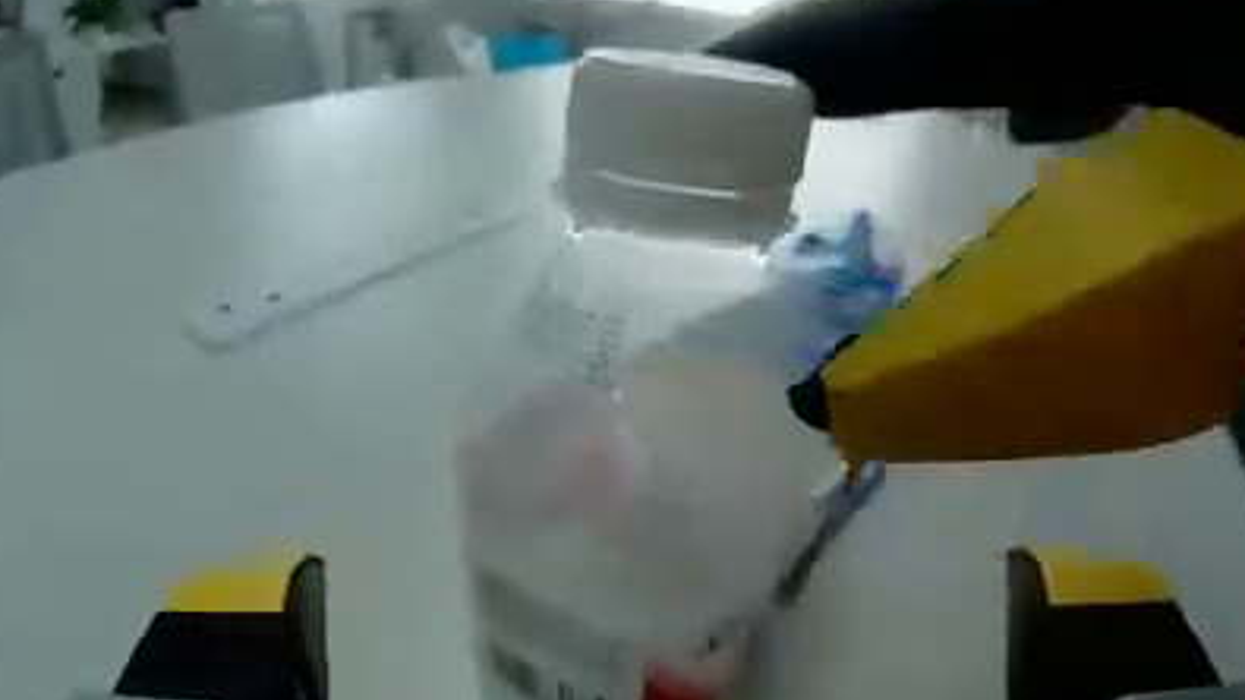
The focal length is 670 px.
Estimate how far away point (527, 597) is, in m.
0.10
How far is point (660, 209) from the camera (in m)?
0.08
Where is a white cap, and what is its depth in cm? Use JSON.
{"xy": [685, 140], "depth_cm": 7.8}
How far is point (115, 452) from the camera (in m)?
0.22
